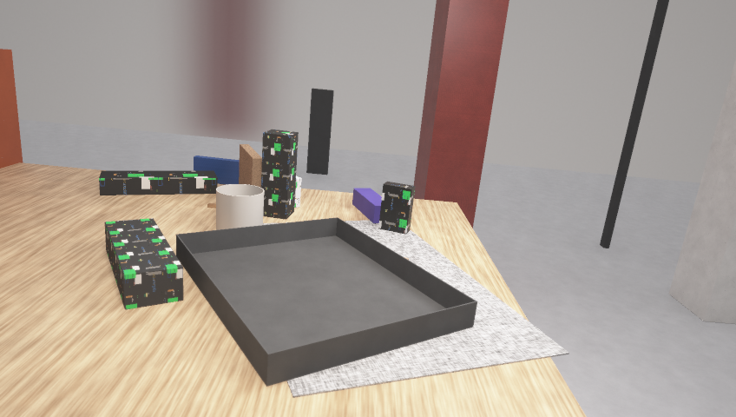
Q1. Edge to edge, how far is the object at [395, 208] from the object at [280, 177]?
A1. 19 centimeters

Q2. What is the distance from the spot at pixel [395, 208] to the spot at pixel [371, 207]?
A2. 8 centimeters

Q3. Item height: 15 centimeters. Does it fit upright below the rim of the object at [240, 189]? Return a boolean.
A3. False

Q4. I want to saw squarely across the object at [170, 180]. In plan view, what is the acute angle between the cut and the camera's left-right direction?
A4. 66°

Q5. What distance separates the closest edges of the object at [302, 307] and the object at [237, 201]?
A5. 6 centimeters

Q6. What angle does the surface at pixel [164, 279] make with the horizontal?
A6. 90°

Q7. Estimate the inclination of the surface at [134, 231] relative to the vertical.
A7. 90°

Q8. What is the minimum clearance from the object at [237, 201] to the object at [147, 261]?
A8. 12 centimeters

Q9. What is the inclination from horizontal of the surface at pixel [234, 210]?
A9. 90°

